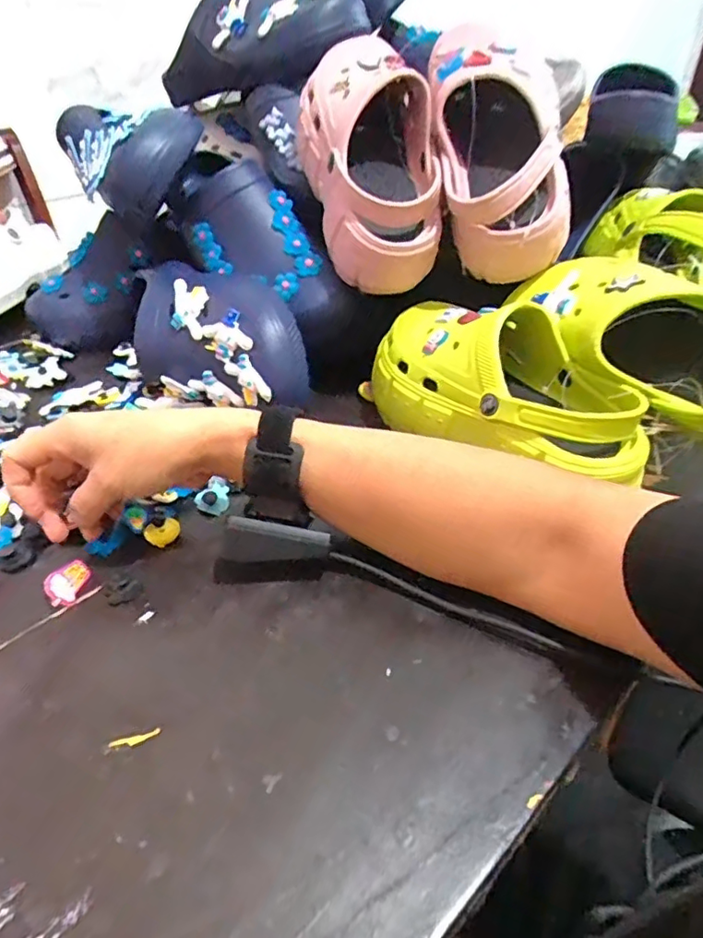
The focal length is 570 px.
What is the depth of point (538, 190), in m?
0.464
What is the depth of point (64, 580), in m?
0.374
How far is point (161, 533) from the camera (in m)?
0.413
